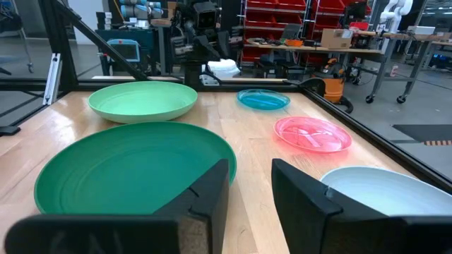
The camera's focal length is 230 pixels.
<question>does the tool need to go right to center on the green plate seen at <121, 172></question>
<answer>nope</answer>
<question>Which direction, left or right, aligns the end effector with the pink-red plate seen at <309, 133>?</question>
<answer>right</answer>
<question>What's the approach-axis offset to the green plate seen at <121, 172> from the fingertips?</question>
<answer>199 mm</answer>
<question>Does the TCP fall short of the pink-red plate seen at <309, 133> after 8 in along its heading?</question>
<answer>yep</answer>
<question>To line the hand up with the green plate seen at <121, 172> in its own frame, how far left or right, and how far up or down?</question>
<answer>left by 168 mm; down by 127 mm</answer>
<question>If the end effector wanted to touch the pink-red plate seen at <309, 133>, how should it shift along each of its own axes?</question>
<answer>right by 170 mm; down by 132 mm; forward by 369 mm</answer>
